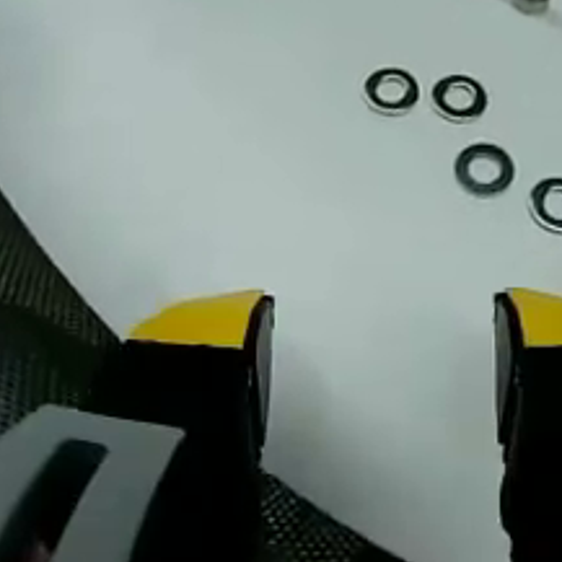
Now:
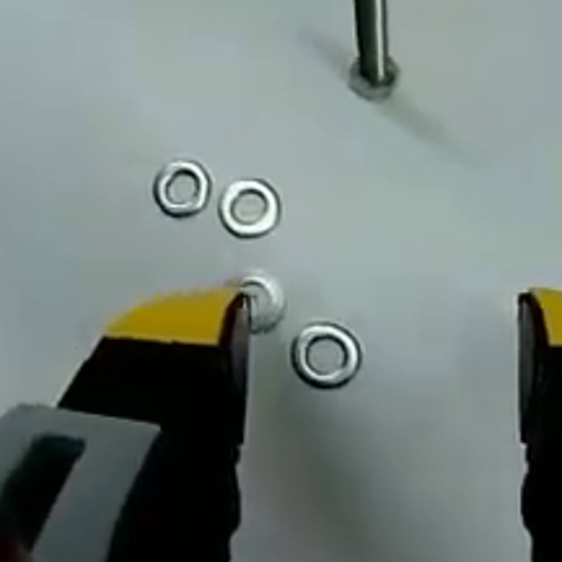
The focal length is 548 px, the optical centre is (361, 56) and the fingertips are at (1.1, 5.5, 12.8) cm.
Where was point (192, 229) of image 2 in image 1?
[410, 121]
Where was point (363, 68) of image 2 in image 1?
out of view
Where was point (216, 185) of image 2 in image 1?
[422, 84]
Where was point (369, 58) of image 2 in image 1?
out of view
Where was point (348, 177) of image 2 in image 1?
[532, 69]
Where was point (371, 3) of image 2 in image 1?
out of view
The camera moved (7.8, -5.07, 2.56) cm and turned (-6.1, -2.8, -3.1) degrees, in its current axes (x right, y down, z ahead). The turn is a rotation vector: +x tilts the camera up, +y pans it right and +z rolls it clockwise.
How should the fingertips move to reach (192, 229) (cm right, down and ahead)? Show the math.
In image 1: (410, 121)
Lens distortion: large, but it has little effect on this depth
Corrected for the turn = (410, 121) rotated by (6.1, 2.8, 3.1) degrees = (435, 66)
Shift in x = 435 − 192 = 243 px
Pixels from centre = 435 − 361 = 74 px
Depth = (focal length × move right − pixels from centre × move ahead) / shift = (548 × 7.8 − 74 × 2.56) / 243 = (4274.4 − 189.44) / 243 = 4084.96 / 243 = 16.8 cm
Right of the camera ≈ -5.5 cm
Down from the camera ≈ 5.7 cm
Offset = (right, down, depth) − fingertips = (-5.5, 5.7, 16.8) − (1.1, 5.5, 12.8) = (-6.6, 0.2, 4.0) cm
Is that point where the fingertips would close? no
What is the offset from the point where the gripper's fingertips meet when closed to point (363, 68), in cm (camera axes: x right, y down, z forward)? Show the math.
In image 1: out of view, so can't triangulate
Estimated depth ≈ 18.0 cm
Right of the camera = (x − centre x) × depth / focal length = (363 − 361) × 18.0 / 548 = 0.1 cm
Down from the camera = (y − centre y) × depth / focal length = (68 − 56) × 18.0 / 548 = 0.4 cm
Offset = (right, down, depth) − fingertips = (0.1, 0.4, 18.0) − (1.1, 5.5, 12.8) = (-1.0, -5.1, 5.2) cm
Is that point where the fingertips would close? no
